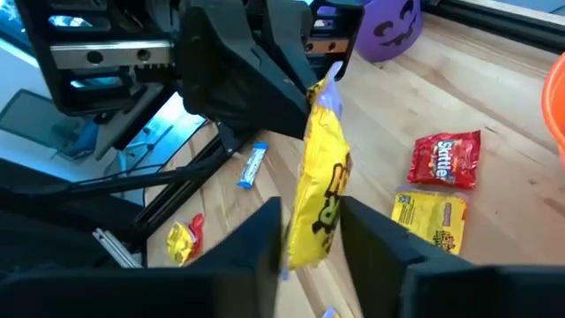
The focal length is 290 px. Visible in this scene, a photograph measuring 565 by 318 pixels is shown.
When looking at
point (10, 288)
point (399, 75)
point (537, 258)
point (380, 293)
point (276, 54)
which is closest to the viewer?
point (10, 288)

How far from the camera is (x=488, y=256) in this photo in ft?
0.901

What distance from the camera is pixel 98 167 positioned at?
300.1 centimetres

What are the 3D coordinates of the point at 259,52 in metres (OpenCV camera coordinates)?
(-0.013, -0.049, 0.132)

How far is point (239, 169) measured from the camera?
57.3 centimetres

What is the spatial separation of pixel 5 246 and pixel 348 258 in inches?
39.52

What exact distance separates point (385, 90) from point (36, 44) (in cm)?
41.7

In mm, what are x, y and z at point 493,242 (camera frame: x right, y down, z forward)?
(200, 81, 277)

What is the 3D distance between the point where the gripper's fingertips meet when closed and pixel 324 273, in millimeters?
291

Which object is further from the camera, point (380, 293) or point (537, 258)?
point (537, 258)

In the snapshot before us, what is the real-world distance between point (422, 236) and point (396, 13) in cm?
30.0

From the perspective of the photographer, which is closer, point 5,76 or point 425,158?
point 425,158

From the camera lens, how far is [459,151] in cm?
32.6

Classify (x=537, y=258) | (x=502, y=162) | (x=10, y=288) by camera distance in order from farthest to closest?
(x=502, y=162) → (x=537, y=258) → (x=10, y=288)

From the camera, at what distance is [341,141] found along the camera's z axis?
0.337ft

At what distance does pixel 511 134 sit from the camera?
0.310m

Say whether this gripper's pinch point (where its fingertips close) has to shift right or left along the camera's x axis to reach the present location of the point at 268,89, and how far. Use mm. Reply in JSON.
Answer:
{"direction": "left", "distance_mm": 19}

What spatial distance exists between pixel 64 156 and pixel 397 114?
3.374 metres

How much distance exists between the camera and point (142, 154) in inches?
121.04

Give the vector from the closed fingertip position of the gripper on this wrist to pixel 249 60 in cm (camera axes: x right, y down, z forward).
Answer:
(-2.8, -6.2, 1.7)

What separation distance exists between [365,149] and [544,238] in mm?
217

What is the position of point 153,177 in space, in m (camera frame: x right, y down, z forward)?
(-0.271, 0.036, 0.573)

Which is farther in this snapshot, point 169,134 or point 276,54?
point 169,134

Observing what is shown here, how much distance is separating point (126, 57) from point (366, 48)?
0.393 meters

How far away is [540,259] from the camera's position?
0.252 metres

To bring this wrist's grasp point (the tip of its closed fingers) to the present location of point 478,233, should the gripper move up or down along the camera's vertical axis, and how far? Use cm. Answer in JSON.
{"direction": "down", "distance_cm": 5.7}

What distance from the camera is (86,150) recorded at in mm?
2870
